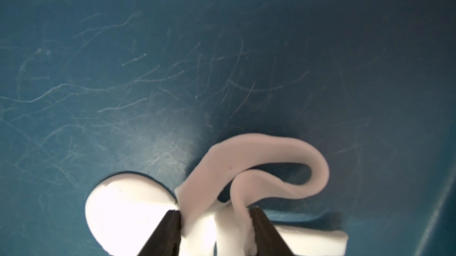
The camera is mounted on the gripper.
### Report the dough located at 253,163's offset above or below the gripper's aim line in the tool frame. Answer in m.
Move 0.029 metres up.

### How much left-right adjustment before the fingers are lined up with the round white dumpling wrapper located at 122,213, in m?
Probably 0.057 metres left.

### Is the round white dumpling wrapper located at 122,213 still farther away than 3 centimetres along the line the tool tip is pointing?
No.

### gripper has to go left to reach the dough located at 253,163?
No.

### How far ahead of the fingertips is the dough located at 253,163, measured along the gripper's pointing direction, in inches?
That'd be 0.4 inches.

